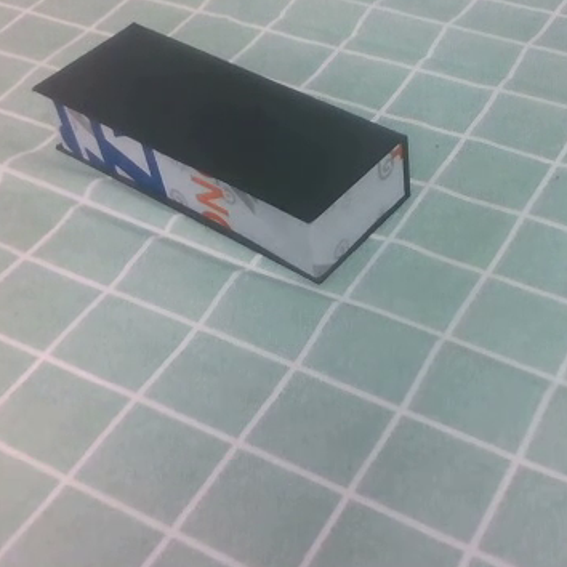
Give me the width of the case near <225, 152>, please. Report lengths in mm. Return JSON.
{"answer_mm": 75}
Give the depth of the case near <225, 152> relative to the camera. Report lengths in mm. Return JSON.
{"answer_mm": 420}
